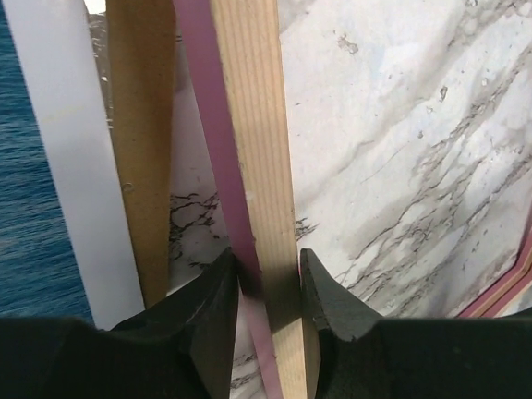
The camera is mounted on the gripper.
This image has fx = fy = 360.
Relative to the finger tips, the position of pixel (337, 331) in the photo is lower.
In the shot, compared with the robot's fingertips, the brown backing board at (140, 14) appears higher.
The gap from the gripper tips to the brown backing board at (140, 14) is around 95 millimeters.
